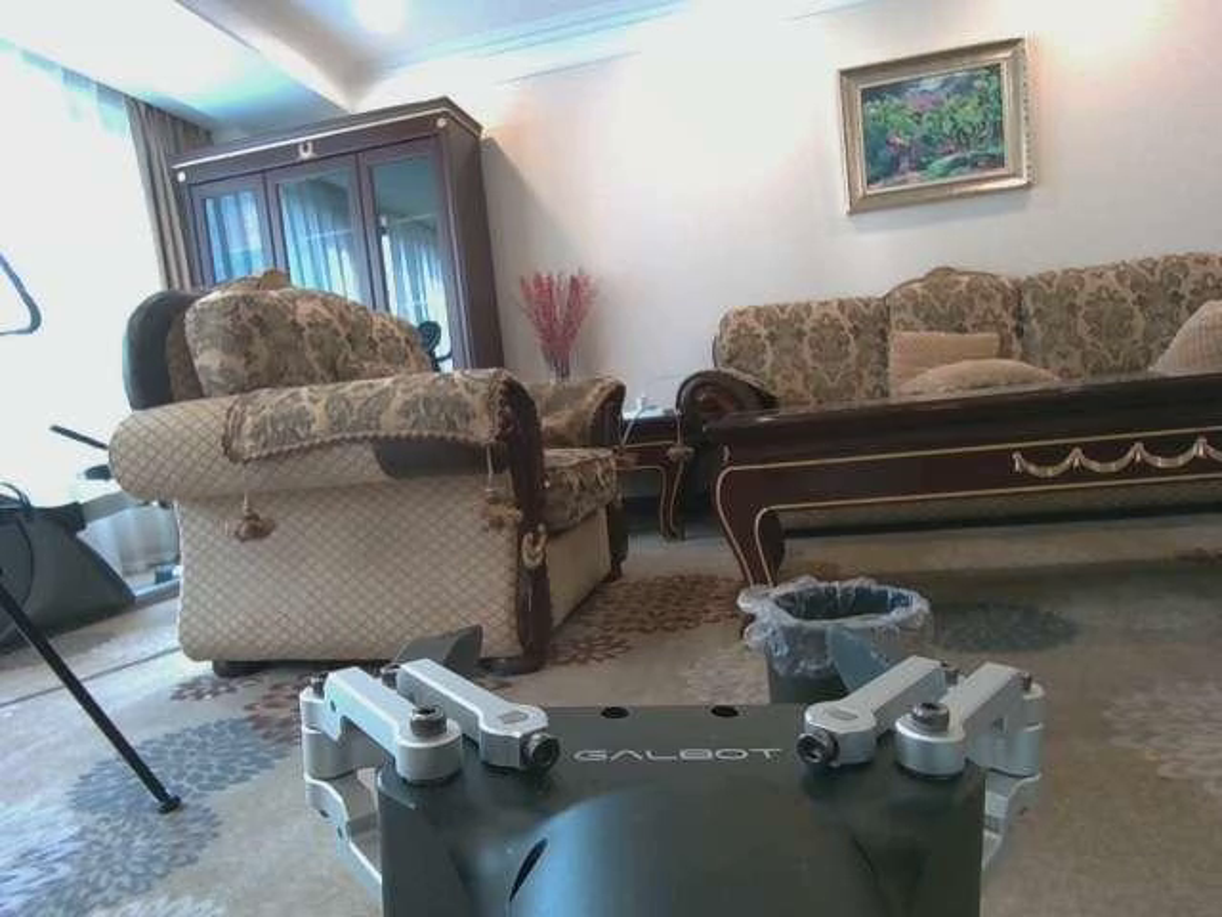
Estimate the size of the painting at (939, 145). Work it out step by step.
True size ≈ 64.4 cm
Edges: (926, 56), (947, 198)
Apparent size = sqrt((947 - 926)^2 + (198 - 56)^2) = 144 px
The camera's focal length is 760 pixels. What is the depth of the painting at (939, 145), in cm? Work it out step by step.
Depth = focal length * true size / apparent size = 760 * 64.4 / 144 = 339.9 cm
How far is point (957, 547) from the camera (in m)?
2.441
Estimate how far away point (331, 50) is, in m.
3.826
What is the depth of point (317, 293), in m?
2.091
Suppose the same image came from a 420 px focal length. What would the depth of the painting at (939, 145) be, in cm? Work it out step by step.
Depth = focal length * true size / apparent size = 420 * 64.4 / 144 = 187.8 cm
